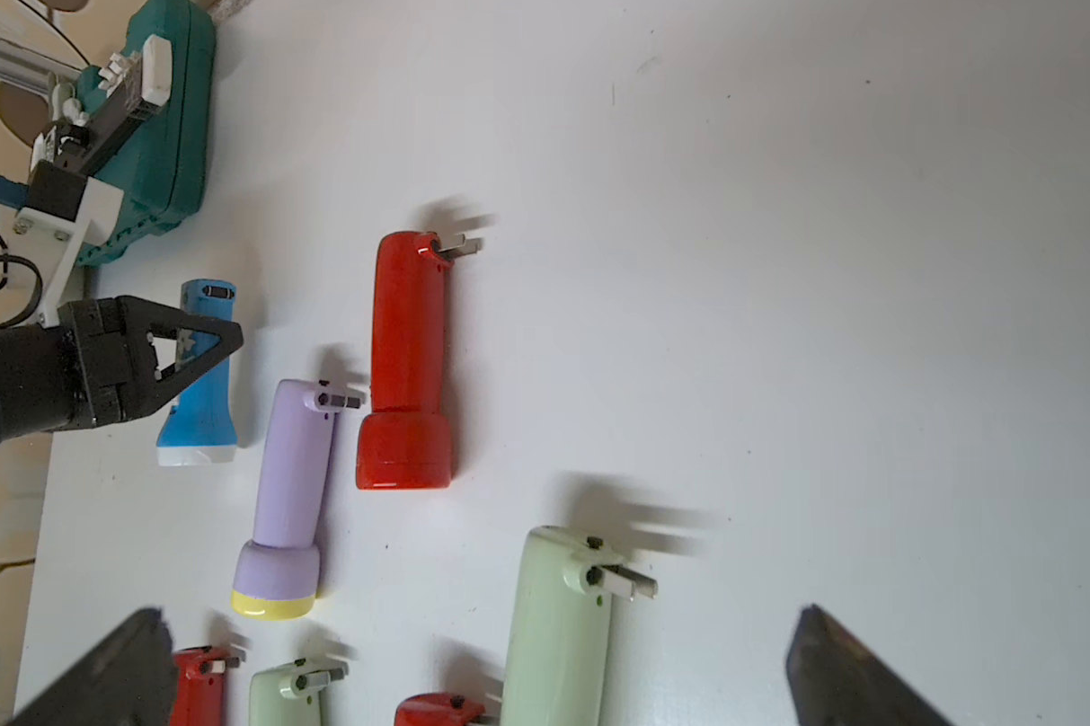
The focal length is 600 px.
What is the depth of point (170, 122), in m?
0.510
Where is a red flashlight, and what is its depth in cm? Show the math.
Location: (402, 437)
Opposite edges: (399, 488), (430, 233)
Size in the image = sqrt((430 - 399)^2 + (488 - 233)^2) = 257 px
Actual size ≈ 11.7 cm
Depth = focal length * actual size / size in the image = 600 * 11.7 / 257 = 27.3 cm
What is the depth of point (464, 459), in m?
0.298
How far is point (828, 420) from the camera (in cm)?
20.2
